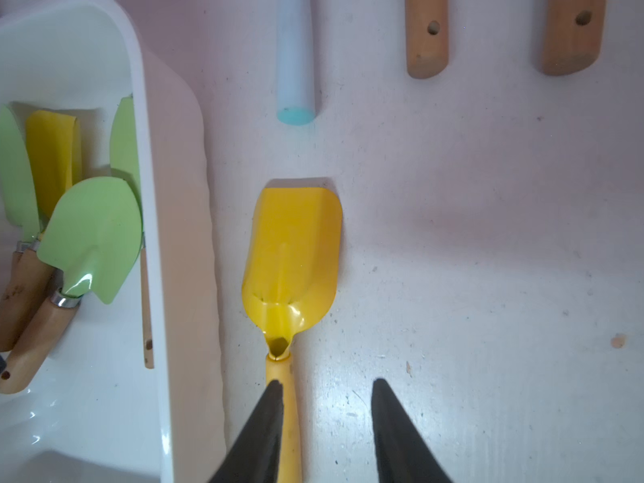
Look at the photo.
distance from camera to pixel column 81, row 278 (cm) ... 23.2
lens-to-pixel column 226, row 29 distance (cm) ... 20.5
pixel column 483, row 221 camera distance (cm) ... 16.0
camera-to-pixel column 355, row 292 distance (cm) ... 18.2
range to pixel column 556, row 447 (cm) ... 15.1
distance between pixel column 483, row 221 and pixel column 357, row 133 (cm) ... 9.5
